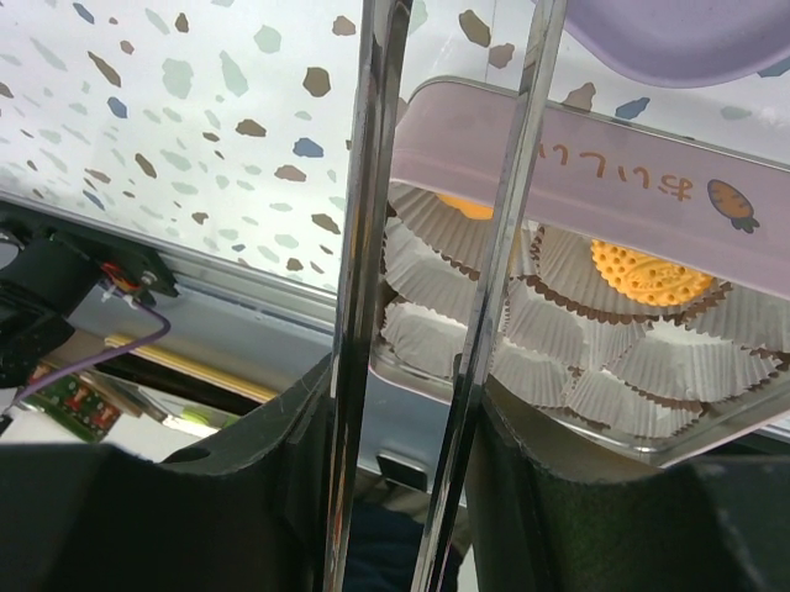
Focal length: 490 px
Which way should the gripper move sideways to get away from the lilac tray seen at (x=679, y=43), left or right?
left
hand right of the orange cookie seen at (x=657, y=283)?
No
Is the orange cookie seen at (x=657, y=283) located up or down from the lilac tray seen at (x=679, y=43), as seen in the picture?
down
